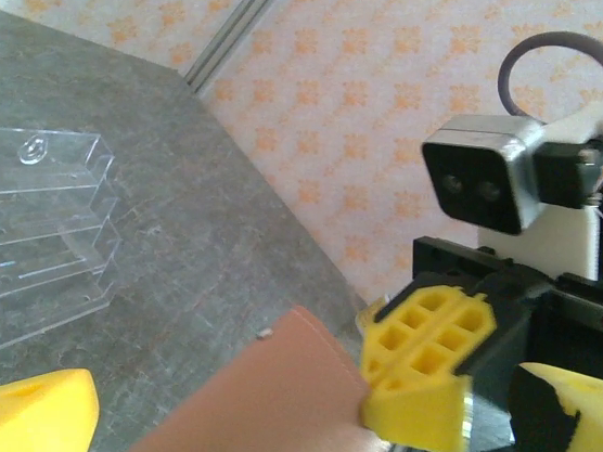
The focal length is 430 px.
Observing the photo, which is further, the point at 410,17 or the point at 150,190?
the point at 410,17

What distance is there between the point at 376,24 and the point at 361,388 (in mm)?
732

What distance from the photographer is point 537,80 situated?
64.5 centimetres

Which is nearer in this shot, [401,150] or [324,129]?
[401,150]

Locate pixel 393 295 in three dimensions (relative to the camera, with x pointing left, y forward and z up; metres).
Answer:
(-0.167, 0.776, -0.126)

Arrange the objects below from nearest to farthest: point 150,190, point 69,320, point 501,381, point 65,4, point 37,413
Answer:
point 37,413 → point 501,381 → point 69,320 → point 150,190 → point 65,4

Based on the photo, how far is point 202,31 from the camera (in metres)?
0.820

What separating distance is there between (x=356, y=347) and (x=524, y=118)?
0.505 meters

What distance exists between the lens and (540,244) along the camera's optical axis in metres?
0.182

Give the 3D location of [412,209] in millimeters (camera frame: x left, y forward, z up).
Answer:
(-194, 747, 28)

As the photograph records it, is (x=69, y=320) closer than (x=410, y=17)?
Yes

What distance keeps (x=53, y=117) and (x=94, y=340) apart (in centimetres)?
28.3

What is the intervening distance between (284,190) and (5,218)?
1.963 ft

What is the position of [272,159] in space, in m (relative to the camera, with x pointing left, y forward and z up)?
(0.057, 0.855, 0.132)

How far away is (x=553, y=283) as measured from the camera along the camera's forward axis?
0.175 m

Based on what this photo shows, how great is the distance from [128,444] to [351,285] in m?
0.511

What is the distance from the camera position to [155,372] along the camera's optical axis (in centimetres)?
34.5

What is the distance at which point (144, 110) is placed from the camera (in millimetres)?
641

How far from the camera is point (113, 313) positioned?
35.4 cm

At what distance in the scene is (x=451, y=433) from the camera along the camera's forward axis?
146 millimetres

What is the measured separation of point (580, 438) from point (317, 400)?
0.090 meters

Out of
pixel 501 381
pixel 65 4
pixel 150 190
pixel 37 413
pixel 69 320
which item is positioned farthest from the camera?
pixel 65 4

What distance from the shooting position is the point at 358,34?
0.762 metres
